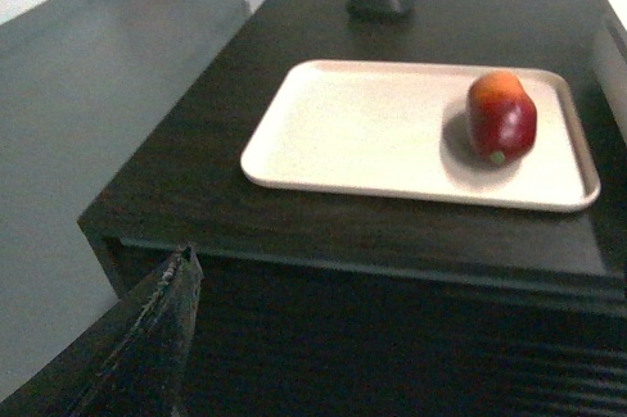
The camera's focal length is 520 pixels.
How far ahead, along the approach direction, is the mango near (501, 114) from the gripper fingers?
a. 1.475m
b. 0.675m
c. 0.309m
c
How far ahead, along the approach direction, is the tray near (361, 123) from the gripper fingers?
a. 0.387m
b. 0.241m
a
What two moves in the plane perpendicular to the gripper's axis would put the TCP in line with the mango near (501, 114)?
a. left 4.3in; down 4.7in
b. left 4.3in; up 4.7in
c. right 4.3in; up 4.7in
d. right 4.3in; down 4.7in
d
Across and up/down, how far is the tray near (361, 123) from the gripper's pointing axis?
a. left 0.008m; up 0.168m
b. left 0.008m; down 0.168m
b
